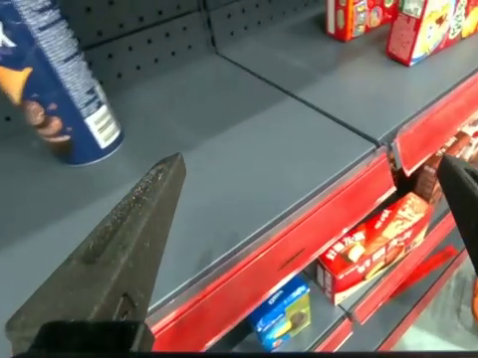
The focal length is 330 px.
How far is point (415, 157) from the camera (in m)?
0.321
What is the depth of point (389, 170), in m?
0.304
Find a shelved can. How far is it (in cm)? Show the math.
Position in the image: (52, 80)
Edge pixels: (6, 95), (83, 54)
Size in pixels = sqrt((83 - 6)^2 + (95 - 54)^2) = 87 px
Actual size: about 6.7 cm
Distance = focal length * actual size / size in pixels = 330 * 6.7 / 87 = 25.4 cm
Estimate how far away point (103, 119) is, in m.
0.296
